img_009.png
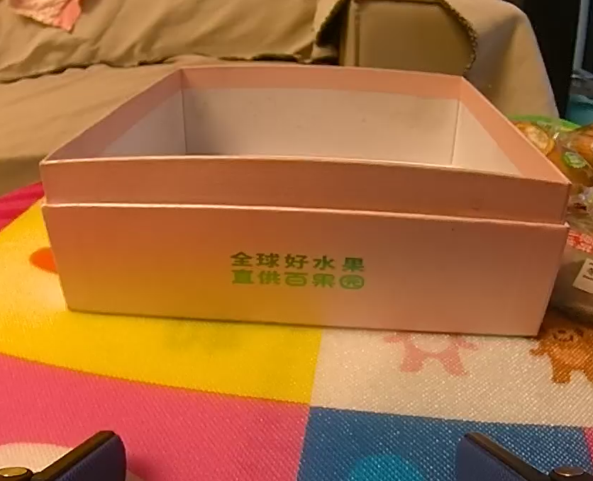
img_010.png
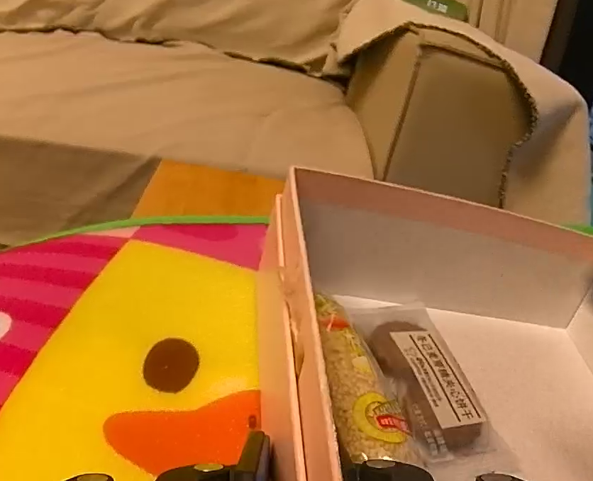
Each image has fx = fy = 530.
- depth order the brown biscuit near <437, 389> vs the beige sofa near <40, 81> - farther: The beige sofa.
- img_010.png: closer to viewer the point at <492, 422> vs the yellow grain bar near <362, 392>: The yellow grain bar near <362, 392>.
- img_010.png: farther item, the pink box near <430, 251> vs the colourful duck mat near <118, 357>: The pink box.
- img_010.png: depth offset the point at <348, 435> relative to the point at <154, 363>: -0.040 metres.
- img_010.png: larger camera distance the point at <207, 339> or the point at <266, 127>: The point at <266, 127>.
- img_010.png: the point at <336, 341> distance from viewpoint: 0.205 metres.
